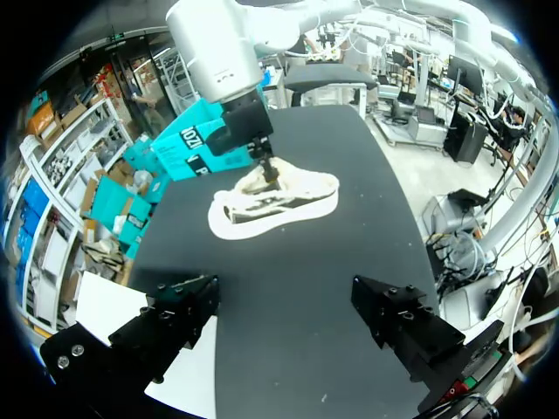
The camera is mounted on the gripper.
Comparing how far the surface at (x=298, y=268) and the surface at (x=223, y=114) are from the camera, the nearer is the surface at (x=223, y=114).
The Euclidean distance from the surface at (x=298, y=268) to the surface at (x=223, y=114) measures 0.3m.
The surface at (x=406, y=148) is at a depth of 1.5m.
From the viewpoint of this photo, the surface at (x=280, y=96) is 1.3m away.
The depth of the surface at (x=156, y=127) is 2.4m.
